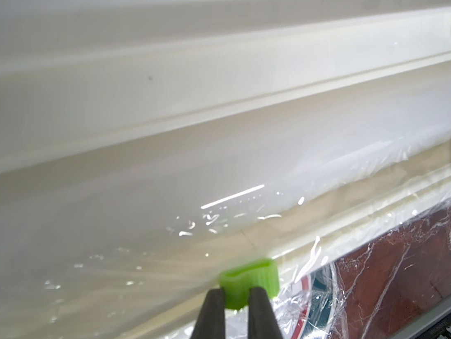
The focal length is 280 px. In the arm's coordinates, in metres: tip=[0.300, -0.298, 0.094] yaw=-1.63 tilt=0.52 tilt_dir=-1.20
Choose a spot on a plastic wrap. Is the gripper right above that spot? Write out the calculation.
Plastic wrap: at (314, 256)
Going straight down, the gripper lands at: (236, 302)
Error right in the picture ≈ 0.037 m
Error up in the picture ≈ 0.002 m
Picture right, in the arm's axes = (cos(yaw), sin(yaw)) = (cos(-1.63), sin(-1.63)) = (-0.059, -0.998)
Picture up, in the arm's axes = (-sin(yaw), cos(yaw)) = (0.998, -0.059)
Move = error right × picture right + error up × picture up = 0.037 × (-0.059, -0.998) + 0.002 × (0.998, -0.059) = (0.000, -0.037) m
Goal = tip + move = (0.300, -0.298) + (0.000, -0.037) = (0.300, -0.335) m
Distance to move = √(0.000² + (-0.037)²) = 0.037 m
Lined up (within 0.02 m)? 0.037 ≥ 0.02, so no
